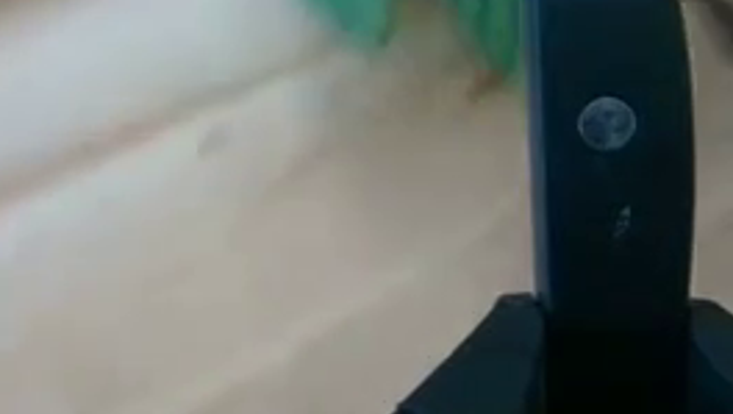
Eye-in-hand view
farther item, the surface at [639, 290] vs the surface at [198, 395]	the surface at [198, 395]
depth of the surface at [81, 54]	32.7 cm
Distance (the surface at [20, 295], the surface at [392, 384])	11.2 cm
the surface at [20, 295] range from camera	28.5 cm
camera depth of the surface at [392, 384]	28.3 cm
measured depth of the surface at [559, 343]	9.4 cm
